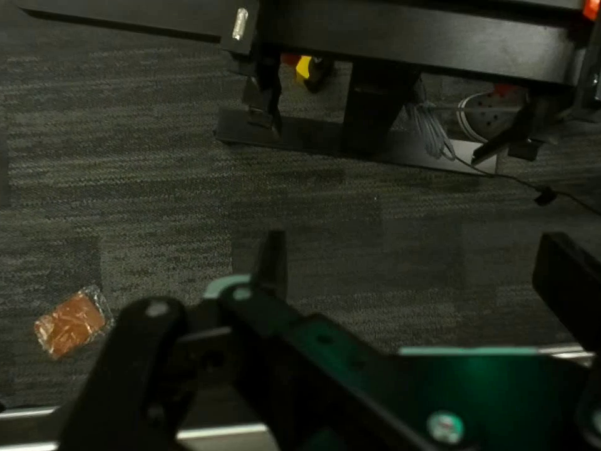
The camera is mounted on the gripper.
depth reading for the orange packet ... 1.23 metres.
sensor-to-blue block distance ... Not in frame.
